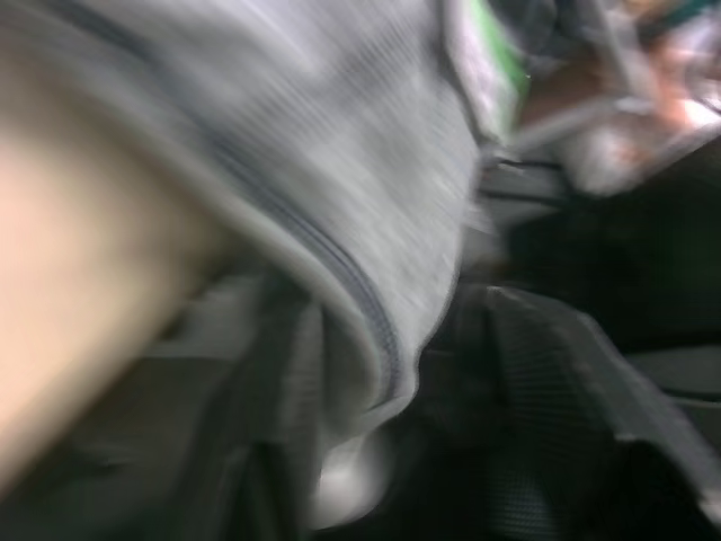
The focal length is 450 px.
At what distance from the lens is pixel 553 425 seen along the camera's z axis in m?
0.07

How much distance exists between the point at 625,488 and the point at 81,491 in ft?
0.25

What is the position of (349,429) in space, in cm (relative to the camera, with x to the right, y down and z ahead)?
(-0.3, 4.0, 11.4)

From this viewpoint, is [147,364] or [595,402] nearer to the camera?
[595,402]

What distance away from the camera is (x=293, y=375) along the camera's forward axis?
0.08m

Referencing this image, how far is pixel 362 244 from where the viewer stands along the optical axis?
3.96 inches

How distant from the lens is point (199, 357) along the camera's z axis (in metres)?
0.09

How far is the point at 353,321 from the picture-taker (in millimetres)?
98

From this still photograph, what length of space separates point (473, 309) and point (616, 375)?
1.43 inches

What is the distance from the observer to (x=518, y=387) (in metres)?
0.08

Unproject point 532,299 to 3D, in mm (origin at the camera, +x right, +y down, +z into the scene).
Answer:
(34, 5, 88)

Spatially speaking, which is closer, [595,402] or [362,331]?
[595,402]

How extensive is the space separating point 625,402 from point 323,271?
0.186 ft

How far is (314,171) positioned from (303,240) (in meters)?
0.01

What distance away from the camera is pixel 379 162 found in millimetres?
110

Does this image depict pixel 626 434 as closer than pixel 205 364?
Yes

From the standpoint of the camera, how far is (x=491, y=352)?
0.09 meters

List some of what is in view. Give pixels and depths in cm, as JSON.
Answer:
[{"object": "hem", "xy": [361, 306], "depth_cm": 9.8}]
